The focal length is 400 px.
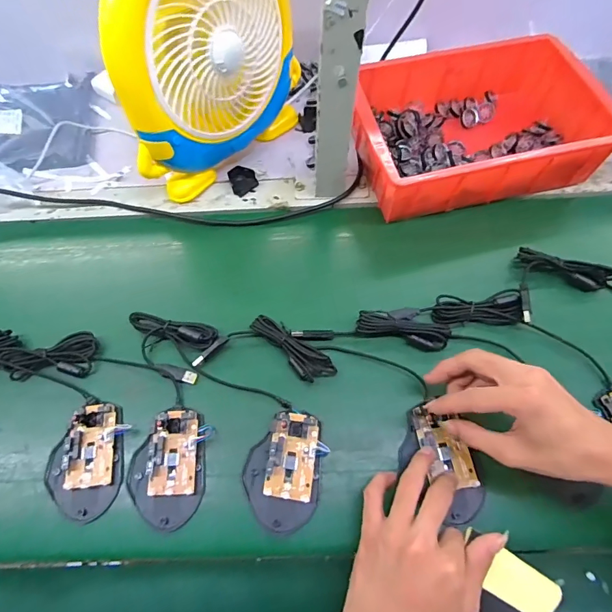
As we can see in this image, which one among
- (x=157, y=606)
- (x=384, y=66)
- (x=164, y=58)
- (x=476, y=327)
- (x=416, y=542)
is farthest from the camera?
(x=384, y=66)

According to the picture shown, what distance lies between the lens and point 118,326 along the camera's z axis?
0.472 meters

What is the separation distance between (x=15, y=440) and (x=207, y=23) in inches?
18.89

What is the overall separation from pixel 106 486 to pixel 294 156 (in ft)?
1.558

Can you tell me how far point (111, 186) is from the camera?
557mm

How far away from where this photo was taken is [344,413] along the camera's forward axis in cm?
41.8

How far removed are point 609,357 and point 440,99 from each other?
0.401 meters

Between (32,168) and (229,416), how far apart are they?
46.1cm

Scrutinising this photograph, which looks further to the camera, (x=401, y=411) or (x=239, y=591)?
(x=401, y=411)

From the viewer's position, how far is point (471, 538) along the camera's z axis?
1.043ft

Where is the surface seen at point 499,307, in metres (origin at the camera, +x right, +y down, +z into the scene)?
(0.210, 0.003, 0.457)

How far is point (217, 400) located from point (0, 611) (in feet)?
0.855

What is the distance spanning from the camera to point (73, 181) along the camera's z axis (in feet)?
1.839

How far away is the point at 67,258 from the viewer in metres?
0.499

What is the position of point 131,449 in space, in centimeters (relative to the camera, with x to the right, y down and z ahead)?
(-17.7, 14.6, 39.6)

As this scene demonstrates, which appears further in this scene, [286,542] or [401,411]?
[401,411]

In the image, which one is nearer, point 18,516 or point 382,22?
point 18,516

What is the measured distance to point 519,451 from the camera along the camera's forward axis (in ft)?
1.086

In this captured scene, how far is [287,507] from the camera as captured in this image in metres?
0.373

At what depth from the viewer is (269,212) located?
540 millimetres

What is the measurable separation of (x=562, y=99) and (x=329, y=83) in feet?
1.173

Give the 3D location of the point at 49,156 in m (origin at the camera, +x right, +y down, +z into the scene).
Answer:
(-0.370, -0.215, 0.565)

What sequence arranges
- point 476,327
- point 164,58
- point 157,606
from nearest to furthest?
point 157,606 → point 164,58 → point 476,327
